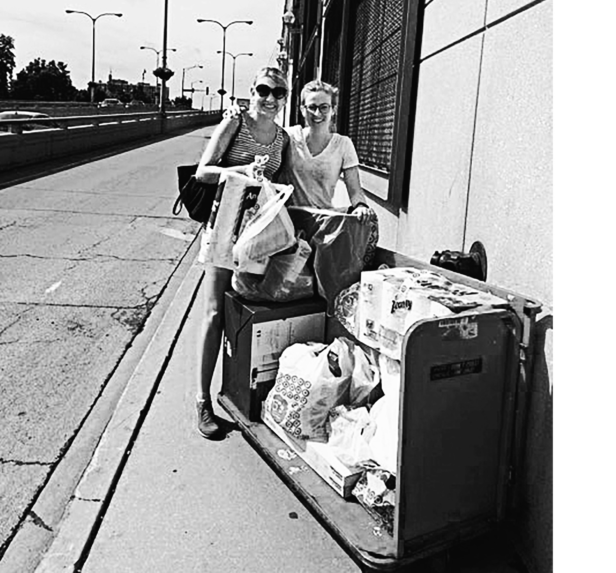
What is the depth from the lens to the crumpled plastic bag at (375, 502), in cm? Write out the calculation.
Edge pixels: (363, 464), (391, 535)
Real span across the view ≈ 28.7 cm
Apparent span = √((391 - 363)² + (535 - 464)²) = 76 px
Focal length ≈ 710 px
Distance = focal length · real span / apparent span = 710 · 28.7 / 76 = 268.1 cm
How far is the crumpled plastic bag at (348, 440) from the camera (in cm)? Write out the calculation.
Edge pixels: (351, 408), (351, 467)
Real span across the view ≈ 25.0 cm
Apparent span = 467 - 408 = 59 px
Distance = focal length · real span / apparent span = 710 · 25.0 / 59 = 300.8 cm
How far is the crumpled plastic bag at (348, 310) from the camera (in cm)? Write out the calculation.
Edge pixels: (357, 282), (354, 337)
Real span across the view ≈ 26.0 cm
Apparent span = √((357 - 354)² + (337 - 282)²) = 55 px
Distance = focal length · real span / apparent span = 710 · 26.0 / 55 = 335.6 cm
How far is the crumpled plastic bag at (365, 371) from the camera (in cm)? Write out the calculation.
Edge pixels: (360, 345), (356, 406)
Real span across the view ≈ 27.8 cm
Apparent span = √((360 - 356)² + (406 - 345)²) = 61 px
Distance = focal length · real span / apparent span = 710 · 27.8 / 61 = 323.6 cm
